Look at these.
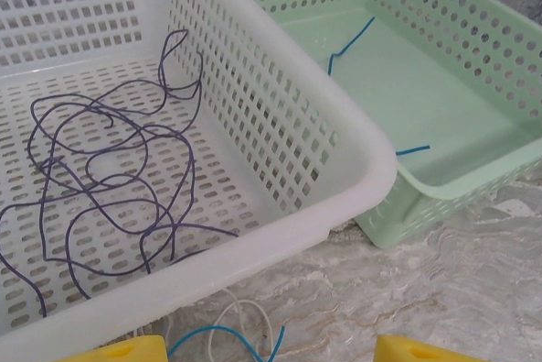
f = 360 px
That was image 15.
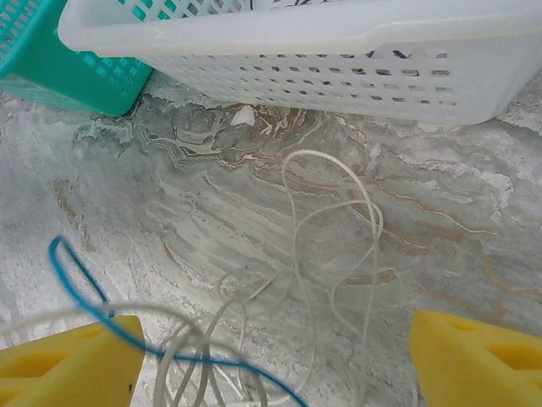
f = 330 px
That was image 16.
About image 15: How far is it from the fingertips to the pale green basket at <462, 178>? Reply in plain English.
approx 170 millimeters
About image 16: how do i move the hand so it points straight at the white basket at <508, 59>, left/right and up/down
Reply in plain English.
Translate 73 millimeters right and 69 millimeters up.
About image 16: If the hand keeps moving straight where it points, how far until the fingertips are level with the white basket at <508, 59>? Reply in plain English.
That'd be 42 millimeters.
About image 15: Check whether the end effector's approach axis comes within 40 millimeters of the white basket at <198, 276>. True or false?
True.
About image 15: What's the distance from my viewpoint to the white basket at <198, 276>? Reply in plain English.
That's 132 millimeters.
